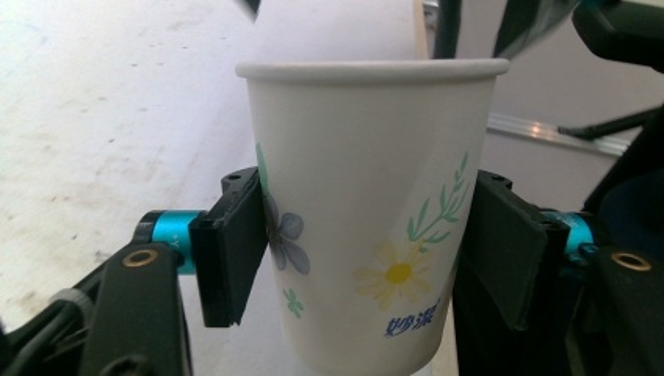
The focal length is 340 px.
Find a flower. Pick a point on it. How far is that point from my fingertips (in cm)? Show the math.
Where the fingertips would meet: at (363, 206), depth ~ 11.2 cm
Flower: at (393, 281), depth ~ 8.2 cm
Ahead = object depth - fingertip depth = 8.2 - 11.2 = -3.0 cm
Right of the fingertips ~ 0.4 cm
Down from the fingertips ~ 1.6 cm
Distance = sqrt(ahead**2 + right**2 + down**2) = sqrt((-3.0)**2 + 0.4**2 + 1.6**2) = 3.4 cm
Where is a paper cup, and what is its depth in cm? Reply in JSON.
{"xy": [370, 127], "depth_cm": 6.6}
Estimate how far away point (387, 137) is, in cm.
6.6
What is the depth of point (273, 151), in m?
0.08
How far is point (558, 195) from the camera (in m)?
1.02
